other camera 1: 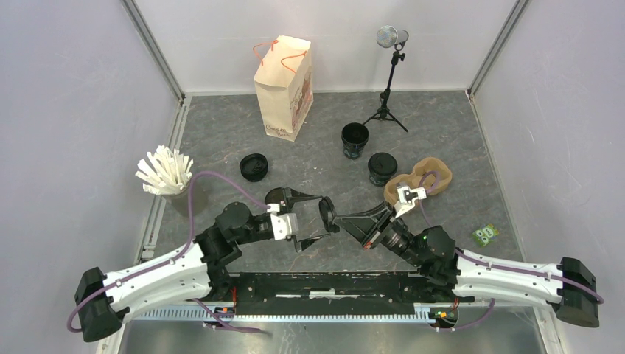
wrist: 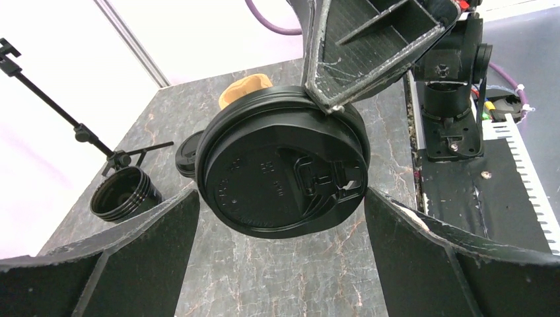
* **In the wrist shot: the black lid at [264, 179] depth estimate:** 13 cm
